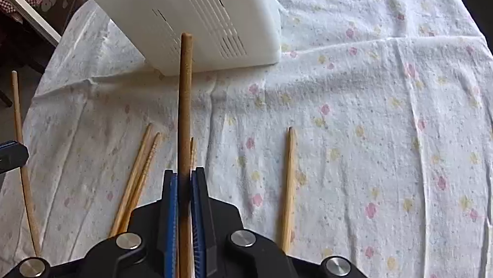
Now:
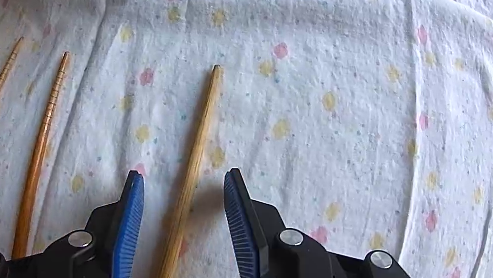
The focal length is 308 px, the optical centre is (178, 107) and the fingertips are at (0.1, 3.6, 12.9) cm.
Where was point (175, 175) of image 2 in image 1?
[279, 195]
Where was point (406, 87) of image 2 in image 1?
[406, 108]
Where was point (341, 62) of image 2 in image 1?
[362, 106]
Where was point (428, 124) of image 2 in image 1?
[424, 125]
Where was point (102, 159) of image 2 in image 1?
[232, 197]
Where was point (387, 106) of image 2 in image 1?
[395, 123]
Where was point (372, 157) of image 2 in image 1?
[392, 156]
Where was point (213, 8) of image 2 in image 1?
[281, 93]
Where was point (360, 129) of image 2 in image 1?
[381, 142]
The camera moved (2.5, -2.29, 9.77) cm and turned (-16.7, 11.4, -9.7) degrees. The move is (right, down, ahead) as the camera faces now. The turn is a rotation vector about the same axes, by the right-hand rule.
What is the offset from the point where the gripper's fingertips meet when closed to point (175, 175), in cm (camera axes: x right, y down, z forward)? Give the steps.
Match in image 1: (279, 195)
Lens distortion: too large to triangulate
Depth by eye: about 13.5 cm
Right of the camera = (x - centre x) * depth / focal length = (175 - 178) * 13.5 / 308 = -0.1 cm
Down from the camera = (y - centre y) * depth / focal length = (175 - 107) * 13.5 / 308 = 3.0 cm
Offset = (right, down, depth) - fingertips = (-0.1, 3.0, 13.5) - (0.1, 3.6, 12.9) = (-0.2, -0.6, 0.6) cm
If I closed now, would that point be between the fingertips? maybe
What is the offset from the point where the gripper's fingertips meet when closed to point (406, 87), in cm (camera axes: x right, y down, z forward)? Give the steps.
Match in image 1: (406, 108)
Lens distortion: too large to triangulate
Depth by eye: about 12.3 cm
Right of the camera: about 11.4 cm
Down from the camera: about -1.0 cm
Offset = (right, down, depth) - fingertips = (11.4, -1.0, 12.3) - (0.1, 3.6, 12.9) = (11.3, -4.6, -0.6) cm
If I closed now, would that point be between the fingertips? no
